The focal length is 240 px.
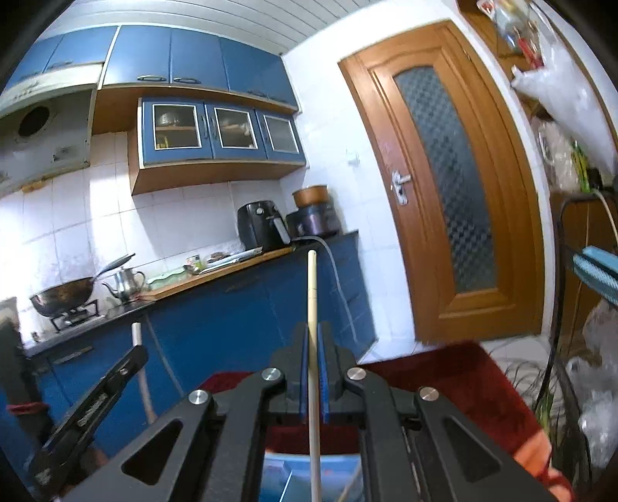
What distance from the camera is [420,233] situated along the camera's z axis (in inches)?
44.85

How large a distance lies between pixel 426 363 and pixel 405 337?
1.233 metres

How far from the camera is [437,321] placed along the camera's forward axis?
1193 mm

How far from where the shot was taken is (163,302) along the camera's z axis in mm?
612

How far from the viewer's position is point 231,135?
42.26 inches

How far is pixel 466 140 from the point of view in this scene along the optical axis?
872 mm

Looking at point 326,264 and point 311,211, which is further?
point 311,211

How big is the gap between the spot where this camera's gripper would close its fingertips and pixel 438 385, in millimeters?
263

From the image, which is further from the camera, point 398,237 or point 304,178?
point 304,178

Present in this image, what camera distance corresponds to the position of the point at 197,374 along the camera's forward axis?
2.150ft

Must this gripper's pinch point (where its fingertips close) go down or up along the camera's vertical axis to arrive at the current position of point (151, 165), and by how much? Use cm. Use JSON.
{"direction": "up", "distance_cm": 46.6}

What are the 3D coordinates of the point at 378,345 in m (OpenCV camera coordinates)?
(0.469, 0.530, 1.517)

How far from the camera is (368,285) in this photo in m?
1.515

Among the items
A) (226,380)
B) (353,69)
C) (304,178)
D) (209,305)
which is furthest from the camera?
(304,178)

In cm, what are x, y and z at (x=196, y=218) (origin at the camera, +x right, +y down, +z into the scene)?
(-63.9, -28.2, 120.9)

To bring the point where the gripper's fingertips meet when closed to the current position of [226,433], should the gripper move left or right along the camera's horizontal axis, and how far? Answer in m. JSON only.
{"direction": "left", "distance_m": 0.024}

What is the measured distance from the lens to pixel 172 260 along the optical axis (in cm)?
108.9

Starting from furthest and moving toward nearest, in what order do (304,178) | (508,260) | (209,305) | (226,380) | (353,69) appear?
(304,178) → (353,69) → (508,260) → (209,305) → (226,380)

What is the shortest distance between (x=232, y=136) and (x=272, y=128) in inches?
13.54

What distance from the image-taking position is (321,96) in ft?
4.237

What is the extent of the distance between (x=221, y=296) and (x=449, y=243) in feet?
3.590

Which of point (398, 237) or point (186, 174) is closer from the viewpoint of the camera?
point (186, 174)

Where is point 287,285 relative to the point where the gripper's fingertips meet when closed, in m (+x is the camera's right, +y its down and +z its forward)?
(-0.094, 0.037, 0.883)

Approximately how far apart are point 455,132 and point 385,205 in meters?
0.601

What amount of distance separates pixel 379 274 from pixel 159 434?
147.9 cm

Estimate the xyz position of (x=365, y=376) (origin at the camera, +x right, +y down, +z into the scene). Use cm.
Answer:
(2.0, 3.8, 7.5)

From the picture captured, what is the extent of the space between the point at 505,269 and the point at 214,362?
138.8 centimetres
